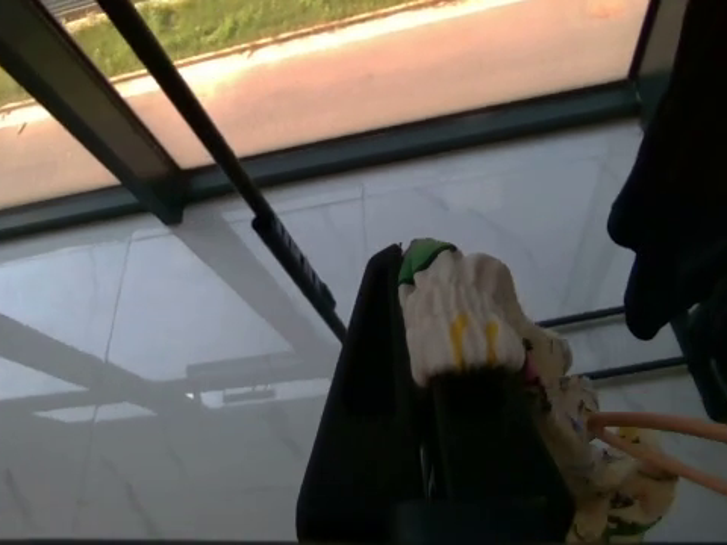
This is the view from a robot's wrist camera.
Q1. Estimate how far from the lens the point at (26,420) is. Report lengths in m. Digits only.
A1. 1.11

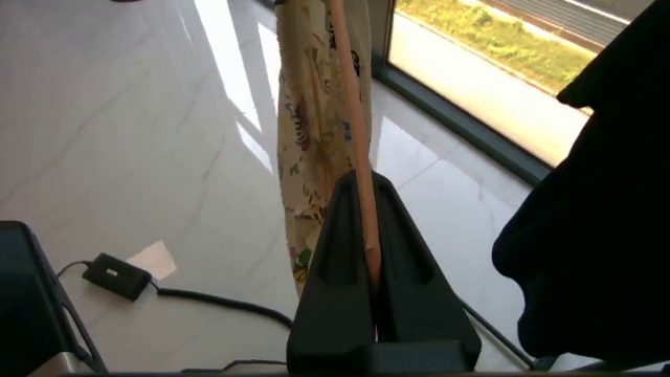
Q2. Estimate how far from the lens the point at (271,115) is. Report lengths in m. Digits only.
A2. 1.30

